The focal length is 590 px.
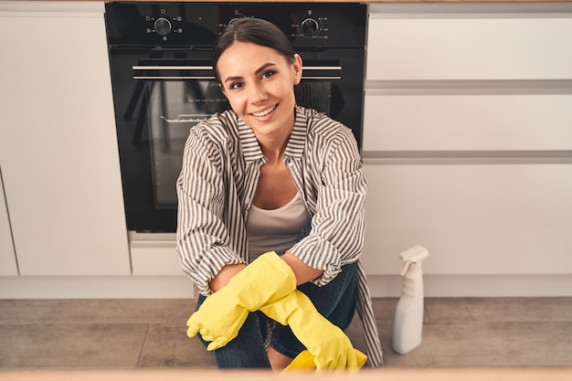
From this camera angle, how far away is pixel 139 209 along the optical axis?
5.73 ft

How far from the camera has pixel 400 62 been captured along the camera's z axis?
5.24 ft

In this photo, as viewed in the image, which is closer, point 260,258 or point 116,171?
point 260,258

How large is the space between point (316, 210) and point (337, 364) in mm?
366

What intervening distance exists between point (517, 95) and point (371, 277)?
0.70 m

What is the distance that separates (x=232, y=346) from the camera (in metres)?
1.26

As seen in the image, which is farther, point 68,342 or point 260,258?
point 68,342

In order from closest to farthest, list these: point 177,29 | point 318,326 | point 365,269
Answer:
point 318,326 → point 177,29 → point 365,269

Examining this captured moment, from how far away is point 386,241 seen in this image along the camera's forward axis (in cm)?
179

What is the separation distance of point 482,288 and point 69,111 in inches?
54.2

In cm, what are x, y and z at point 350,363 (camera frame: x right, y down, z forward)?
(14, 36, 125)

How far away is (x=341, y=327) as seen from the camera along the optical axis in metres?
1.48

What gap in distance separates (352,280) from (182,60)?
2.38 ft

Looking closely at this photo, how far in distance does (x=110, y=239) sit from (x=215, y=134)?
24.0 inches

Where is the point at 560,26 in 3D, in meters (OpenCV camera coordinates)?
(0.73, -0.43, 1.58)

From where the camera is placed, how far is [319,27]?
1551mm

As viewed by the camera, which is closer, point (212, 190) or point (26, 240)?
point (212, 190)

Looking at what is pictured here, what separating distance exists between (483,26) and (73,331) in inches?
57.1

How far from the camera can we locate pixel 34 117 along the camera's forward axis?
5.36ft

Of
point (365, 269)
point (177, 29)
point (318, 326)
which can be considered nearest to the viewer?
point (318, 326)

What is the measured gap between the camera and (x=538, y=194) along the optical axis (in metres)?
1.73

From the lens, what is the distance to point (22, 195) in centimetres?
171

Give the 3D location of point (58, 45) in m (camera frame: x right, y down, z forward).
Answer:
(-0.60, -0.38, 1.56)
